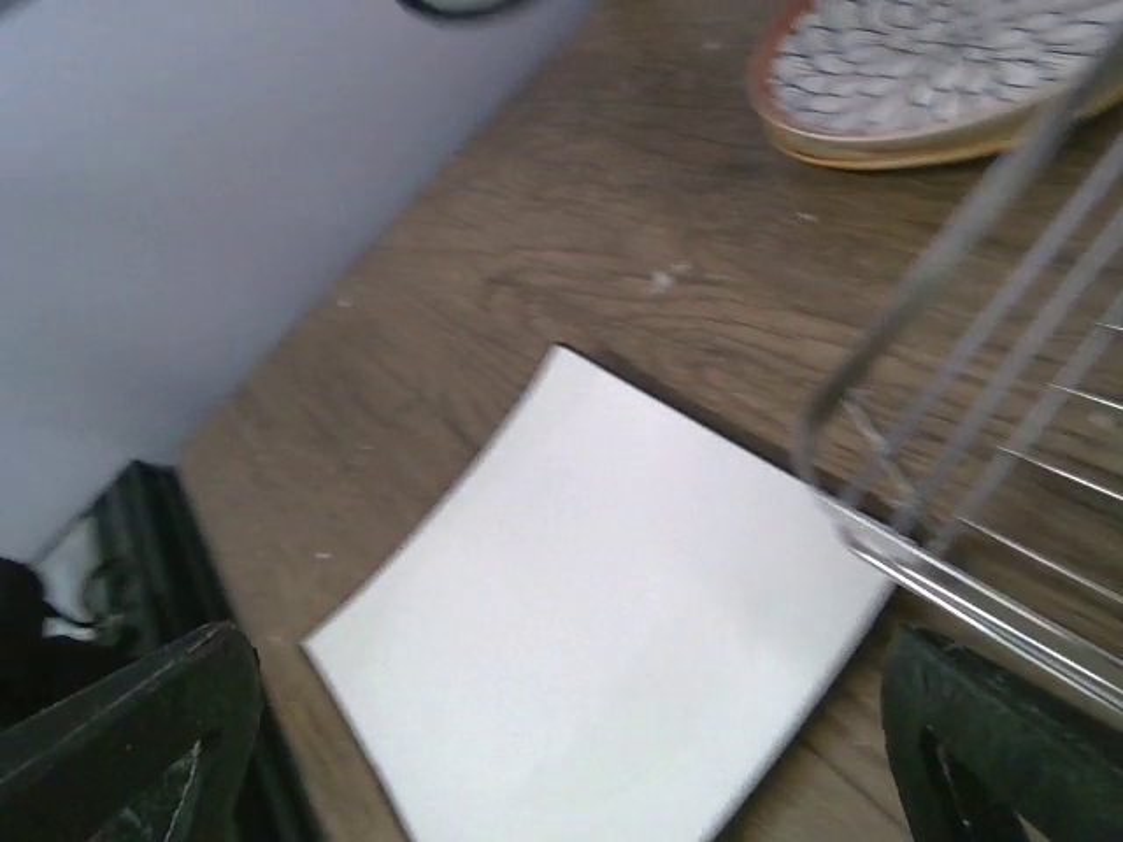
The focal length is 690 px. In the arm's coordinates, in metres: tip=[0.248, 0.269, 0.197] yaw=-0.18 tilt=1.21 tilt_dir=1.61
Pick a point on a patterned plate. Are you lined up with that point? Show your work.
Patterned plate: at (930, 71)
Going straight down, the gripper lands: below the image
Offset right in the image ≈ 0.138 m
Offset up in the image ≈ 0.338 m
Image right, in the arm's axes = (cos(yaw), sin(yaw)) = (cos(-0.18), sin(-0.18)) = (0.984, -0.179)
Image up, in the arm's axes = (-sin(yaw), cos(yaw)) = (0.179, 0.984)
Move = offset right * image right + offset up * image up = 0.138 * (0.984, -0.179) + 0.338 * (0.179, 0.984) = (0.196, 0.308) m
Goal = tip + move = (0.248, 0.269) + (0.196, 0.308) = (0.444, 0.577) m
Length of the move = sqrt(0.196^2 + 0.308^2) = 0.365 m
Lined up (within 0.02 m)? 0.365 >= 0.02, so no
